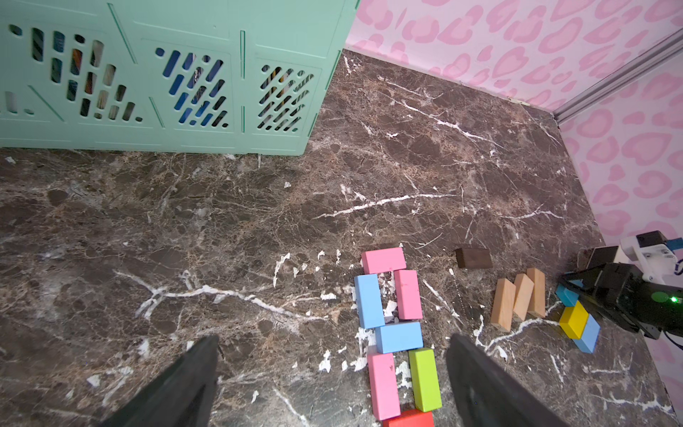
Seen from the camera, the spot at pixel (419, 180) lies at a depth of 418 mm.
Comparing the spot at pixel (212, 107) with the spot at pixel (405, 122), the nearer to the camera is the spot at pixel (212, 107).
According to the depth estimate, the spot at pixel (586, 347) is 406 mm from the camera.
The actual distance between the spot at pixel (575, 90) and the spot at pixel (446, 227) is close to 613 mm.
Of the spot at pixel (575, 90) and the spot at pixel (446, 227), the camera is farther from the spot at pixel (575, 90).
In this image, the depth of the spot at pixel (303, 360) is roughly 272 mm.
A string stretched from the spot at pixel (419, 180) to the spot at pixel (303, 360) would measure 315 mm.
